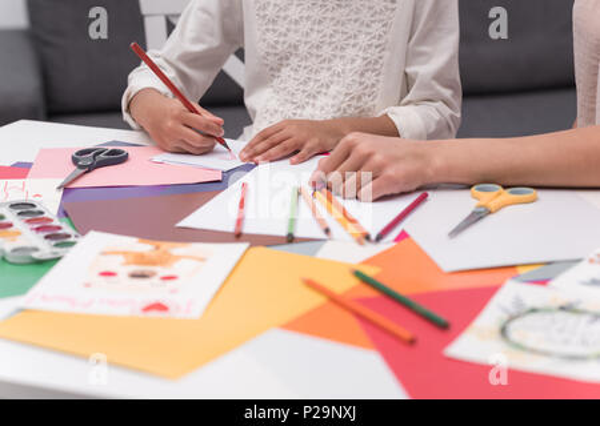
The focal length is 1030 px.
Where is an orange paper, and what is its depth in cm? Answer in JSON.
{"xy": [426, 273], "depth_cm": 105.6}
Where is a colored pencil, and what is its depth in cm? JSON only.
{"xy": [363, 312], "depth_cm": 97.2}
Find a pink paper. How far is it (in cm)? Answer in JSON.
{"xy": [122, 171], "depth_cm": 140.3}
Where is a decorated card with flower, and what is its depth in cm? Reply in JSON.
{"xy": [135, 277], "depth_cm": 103.5}
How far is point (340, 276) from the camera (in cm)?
104.5
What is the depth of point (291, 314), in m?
0.98
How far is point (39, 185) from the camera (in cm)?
133.2
